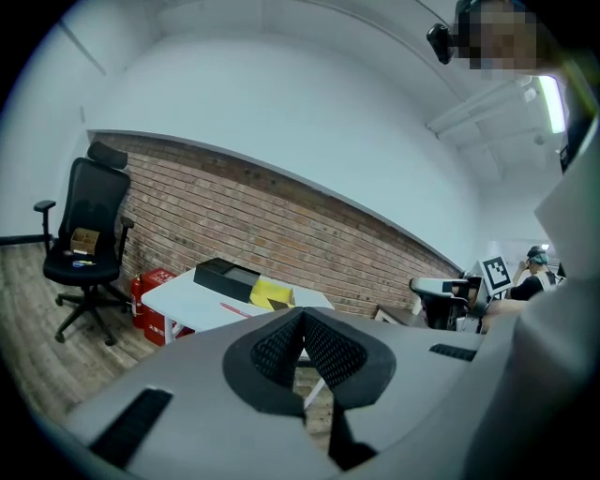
Q1. i need the depth for the pen at pixel (233, 309)
Tell me briefly.
A1. Approximately 17.5 inches.

Q2. what is distance between the point at (386, 232) and the pen at pixel (233, 309)
Tell me briefly.
A2. Somewhere around 47.1 inches.

Q3. What's farther from the viewpoint: the point at (277, 178) or the point at (380, 220)? Answer in a sentence.
A3. The point at (380, 220) is further away.

